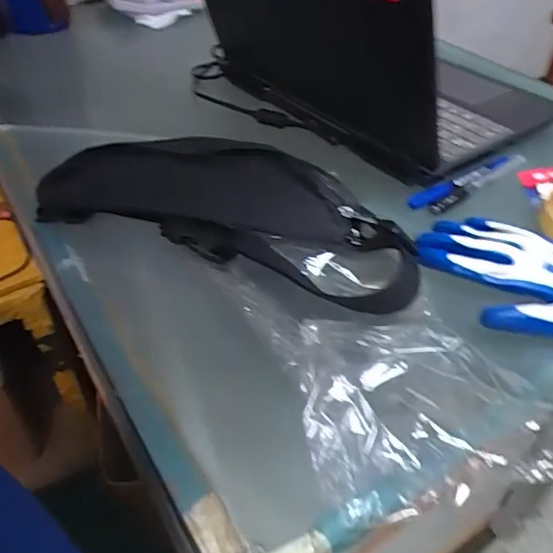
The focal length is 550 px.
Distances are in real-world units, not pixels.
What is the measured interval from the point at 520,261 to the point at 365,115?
0.36 metres

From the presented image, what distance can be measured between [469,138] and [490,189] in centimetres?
6.9

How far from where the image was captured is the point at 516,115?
2.200 feet

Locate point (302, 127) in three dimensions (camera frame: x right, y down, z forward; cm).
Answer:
(2.9, -16.6, 61.0)

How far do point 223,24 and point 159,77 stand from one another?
245 millimetres

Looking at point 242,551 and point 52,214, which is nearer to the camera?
point 242,551

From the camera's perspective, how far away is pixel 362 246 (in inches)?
18.29

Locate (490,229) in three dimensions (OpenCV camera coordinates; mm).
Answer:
(177, -39, 452)

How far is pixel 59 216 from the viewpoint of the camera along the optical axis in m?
0.49

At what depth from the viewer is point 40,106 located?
2.882 ft

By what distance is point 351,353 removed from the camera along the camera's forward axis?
1.255 feet

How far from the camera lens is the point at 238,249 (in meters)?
0.43

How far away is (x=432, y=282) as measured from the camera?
0.44m

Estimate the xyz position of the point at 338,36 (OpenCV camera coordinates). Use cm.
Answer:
(6.6, -25.4, 58.0)

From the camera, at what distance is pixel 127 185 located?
492 millimetres

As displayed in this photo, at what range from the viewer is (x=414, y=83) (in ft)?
2.10

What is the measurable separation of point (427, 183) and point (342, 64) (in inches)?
7.58

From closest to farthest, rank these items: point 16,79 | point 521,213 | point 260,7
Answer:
1. point 521,213
2. point 260,7
3. point 16,79

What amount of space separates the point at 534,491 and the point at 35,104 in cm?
86.2

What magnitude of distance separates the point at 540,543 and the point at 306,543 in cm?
34.8

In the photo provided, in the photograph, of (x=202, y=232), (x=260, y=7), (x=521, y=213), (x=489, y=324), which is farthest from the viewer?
(x=260, y=7)

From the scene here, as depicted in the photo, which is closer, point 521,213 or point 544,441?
point 544,441

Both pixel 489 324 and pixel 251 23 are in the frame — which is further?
pixel 251 23
